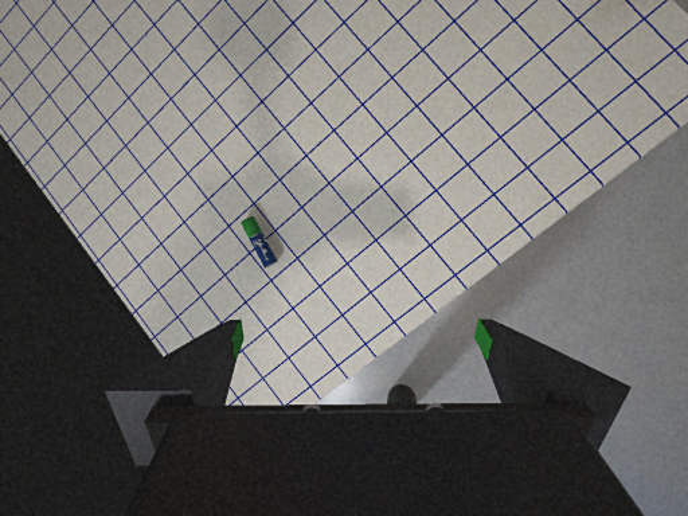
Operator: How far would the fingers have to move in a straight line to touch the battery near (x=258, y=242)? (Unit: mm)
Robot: 204 millimeters away.
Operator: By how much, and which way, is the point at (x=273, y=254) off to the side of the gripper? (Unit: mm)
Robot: Looks like 72 millimeters to the left.
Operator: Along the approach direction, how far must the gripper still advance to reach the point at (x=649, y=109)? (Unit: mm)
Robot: Close to 181 millimeters.
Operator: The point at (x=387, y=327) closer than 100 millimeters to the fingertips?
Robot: No
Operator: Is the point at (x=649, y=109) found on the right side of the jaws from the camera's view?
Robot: Yes
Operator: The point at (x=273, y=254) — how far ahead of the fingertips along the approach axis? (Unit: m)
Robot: Around 0.180 meters to go.
